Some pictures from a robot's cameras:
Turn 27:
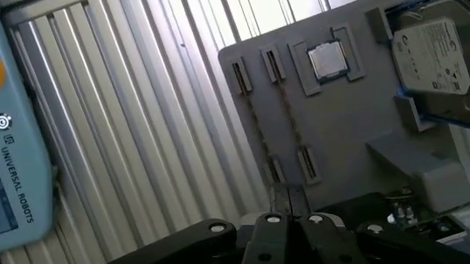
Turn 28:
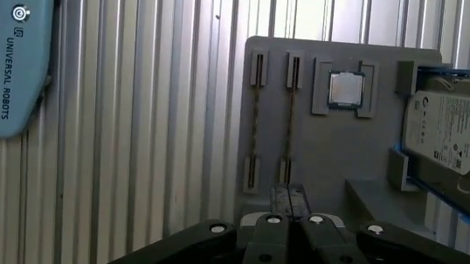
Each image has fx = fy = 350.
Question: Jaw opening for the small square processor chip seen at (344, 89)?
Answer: Maybe 34 mm.

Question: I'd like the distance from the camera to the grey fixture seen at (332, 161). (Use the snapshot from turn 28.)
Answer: Maybe 366 mm.

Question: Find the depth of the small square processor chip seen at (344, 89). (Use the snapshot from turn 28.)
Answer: 350 mm.

